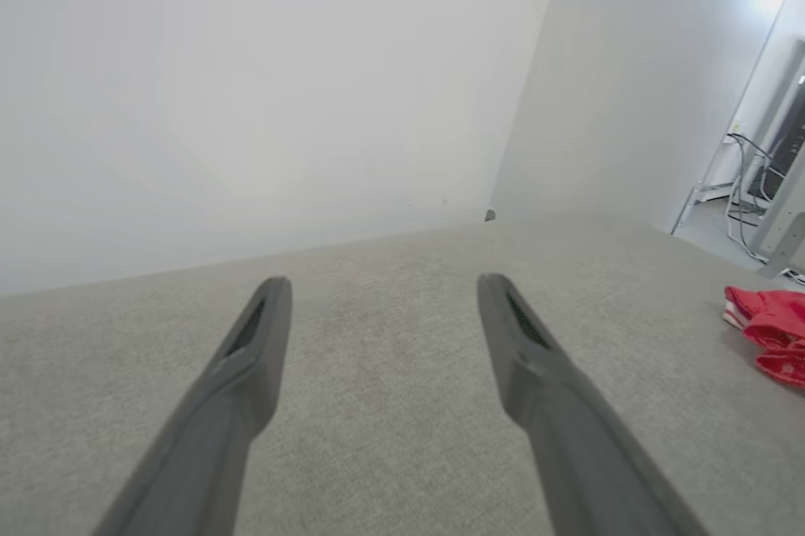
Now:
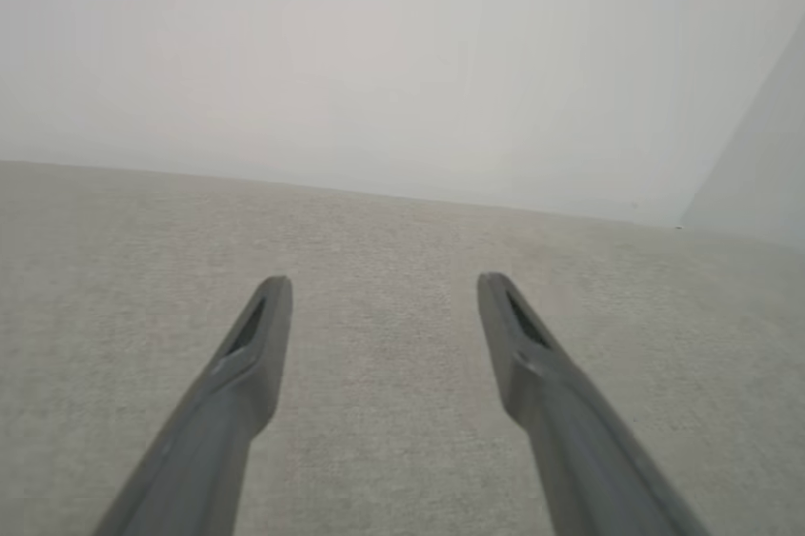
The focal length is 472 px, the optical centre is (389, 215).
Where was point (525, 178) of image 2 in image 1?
[373, 204]
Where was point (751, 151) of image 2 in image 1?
[587, 128]
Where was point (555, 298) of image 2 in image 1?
[418, 397]
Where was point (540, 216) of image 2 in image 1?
[389, 263]
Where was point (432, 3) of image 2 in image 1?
[205, 22]
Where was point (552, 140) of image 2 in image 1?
[392, 157]
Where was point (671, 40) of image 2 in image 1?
[490, 30]
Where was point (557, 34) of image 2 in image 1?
[369, 40]
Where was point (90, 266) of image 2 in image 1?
out of view
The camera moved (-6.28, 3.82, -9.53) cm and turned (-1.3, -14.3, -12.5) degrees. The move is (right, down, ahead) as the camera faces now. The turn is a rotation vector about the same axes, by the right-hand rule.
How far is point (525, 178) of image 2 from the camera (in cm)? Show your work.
In image 1: (373, 204)
Lens distortion: small
Corrected for the turn = (373, 204) rotated by (1.3, 14.3, 12.5) degrees = (496, 203)
Shift in x = 496 - 525 = -29 px
Pixels from centre = 496 - 389 = 107 px
Depth = (focal length * move right - pixels from centre * move ahead) / shift = (472 * (-6.28) - 107 * (-9.53)) / (-29) = (-2964.16 - (-1019.71)) / (-29) = -1944.45 / (-29) = 67.0 cm
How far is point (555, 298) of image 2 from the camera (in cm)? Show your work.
In image 1: (418, 397)
Lens distortion: small
Corrected for the turn = (418, 397) rotated by (1.3, 14.3, 12.5) degrees = (498, 406)
Shift in y = 406 - 298 = 108 px
Pixels from centre = 406 - 215 = 191 px
Depth = (focal length * move down - pixels from centre * move ahead) / shift = (472 * 3.82 - 191 * (-9.53)) / 108 = (1803.04 - (-1820.23)) / 108 = 3623.27 / 108 = 33.5 cm
